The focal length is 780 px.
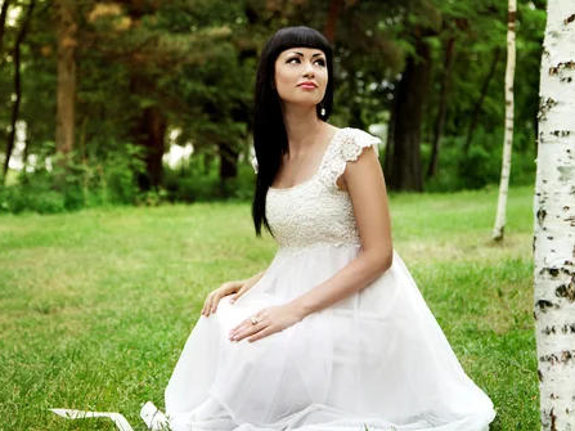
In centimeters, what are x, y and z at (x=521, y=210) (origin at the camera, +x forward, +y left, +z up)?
(1335, -398, 9)

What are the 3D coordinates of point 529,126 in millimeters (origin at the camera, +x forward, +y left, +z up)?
(37742, -11647, 4278)

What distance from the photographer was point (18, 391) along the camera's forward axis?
14.5 ft

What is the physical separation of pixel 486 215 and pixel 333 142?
32.5ft

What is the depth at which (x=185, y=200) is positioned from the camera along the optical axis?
68.9 ft

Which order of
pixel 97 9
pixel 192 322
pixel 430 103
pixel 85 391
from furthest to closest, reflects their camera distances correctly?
pixel 430 103, pixel 97 9, pixel 192 322, pixel 85 391

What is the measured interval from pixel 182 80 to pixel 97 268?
10.6 meters

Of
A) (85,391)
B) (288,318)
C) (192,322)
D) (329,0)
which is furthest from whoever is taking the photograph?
(329,0)

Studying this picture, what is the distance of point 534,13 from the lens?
20873mm

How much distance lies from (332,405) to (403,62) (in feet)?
52.7

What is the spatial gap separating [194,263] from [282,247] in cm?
558

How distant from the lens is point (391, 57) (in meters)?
18.2

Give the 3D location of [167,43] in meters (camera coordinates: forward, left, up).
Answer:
(16.11, 2.48, 3.57)

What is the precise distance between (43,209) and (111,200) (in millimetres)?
1611

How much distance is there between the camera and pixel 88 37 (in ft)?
54.9

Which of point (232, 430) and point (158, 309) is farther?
point (158, 309)

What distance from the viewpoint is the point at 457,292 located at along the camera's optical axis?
6619 mm

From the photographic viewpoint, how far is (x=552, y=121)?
8.28ft

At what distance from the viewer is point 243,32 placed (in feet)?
59.3

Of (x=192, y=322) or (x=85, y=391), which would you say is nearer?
(x=85, y=391)

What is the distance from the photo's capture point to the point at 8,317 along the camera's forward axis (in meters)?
6.81

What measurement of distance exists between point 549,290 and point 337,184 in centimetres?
112
